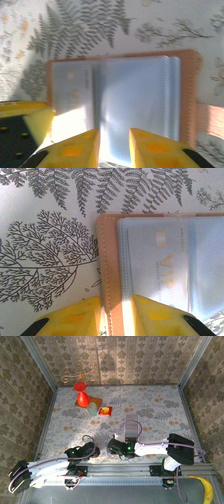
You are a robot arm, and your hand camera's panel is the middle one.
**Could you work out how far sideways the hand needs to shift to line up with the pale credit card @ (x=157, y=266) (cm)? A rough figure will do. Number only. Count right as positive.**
3

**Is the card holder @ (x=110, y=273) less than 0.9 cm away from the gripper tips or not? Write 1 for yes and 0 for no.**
0

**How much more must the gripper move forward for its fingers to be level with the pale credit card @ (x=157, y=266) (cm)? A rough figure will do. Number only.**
2

